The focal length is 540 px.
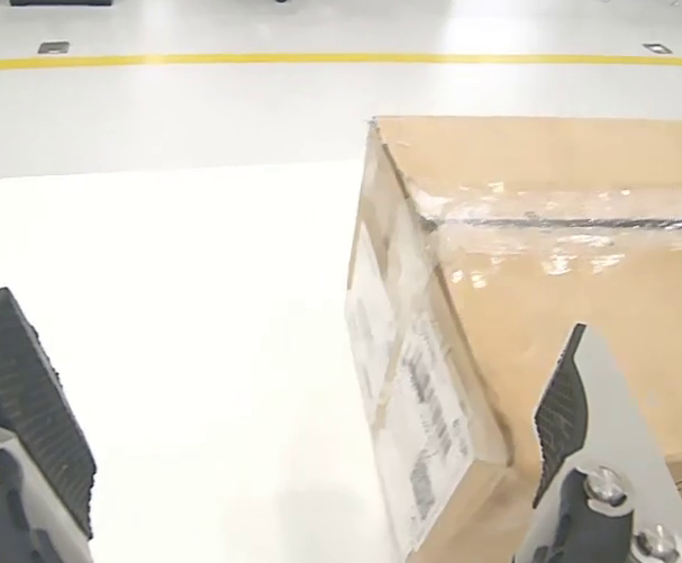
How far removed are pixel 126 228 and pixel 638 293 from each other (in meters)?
0.408

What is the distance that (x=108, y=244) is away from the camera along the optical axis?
0.464 m

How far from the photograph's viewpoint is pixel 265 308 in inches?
17.01

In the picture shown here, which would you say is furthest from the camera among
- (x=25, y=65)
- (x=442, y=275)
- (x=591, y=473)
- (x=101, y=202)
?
(x=25, y=65)

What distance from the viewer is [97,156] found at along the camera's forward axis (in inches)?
63.48

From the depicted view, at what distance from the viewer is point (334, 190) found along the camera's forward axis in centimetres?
55.9

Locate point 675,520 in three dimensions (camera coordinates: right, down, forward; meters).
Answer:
(0.054, 0.039, 0.086)

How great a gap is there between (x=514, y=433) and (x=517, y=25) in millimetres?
3119

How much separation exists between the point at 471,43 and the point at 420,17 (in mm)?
356

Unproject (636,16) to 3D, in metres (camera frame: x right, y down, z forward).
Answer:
(1.715, -1.539, 3.202)

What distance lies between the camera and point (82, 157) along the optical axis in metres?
1.595

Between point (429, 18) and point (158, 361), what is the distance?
9.288 ft

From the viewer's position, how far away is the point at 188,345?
39.6 centimetres

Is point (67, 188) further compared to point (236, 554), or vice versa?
point (67, 188)

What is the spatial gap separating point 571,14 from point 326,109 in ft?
6.384

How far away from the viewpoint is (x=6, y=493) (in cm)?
7.4

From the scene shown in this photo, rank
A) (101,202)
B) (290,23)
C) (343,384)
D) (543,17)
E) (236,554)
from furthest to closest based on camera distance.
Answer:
1. (543,17)
2. (290,23)
3. (101,202)
4. (343,384)
5. (236,554)

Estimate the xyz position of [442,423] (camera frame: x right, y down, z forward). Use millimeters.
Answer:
(44, 62, 234)

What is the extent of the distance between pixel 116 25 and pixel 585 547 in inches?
107.88

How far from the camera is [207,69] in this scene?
2.109 m

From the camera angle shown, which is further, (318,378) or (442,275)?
(318,378)

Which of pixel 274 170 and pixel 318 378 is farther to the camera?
pixel 274 170

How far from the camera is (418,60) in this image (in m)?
2.389
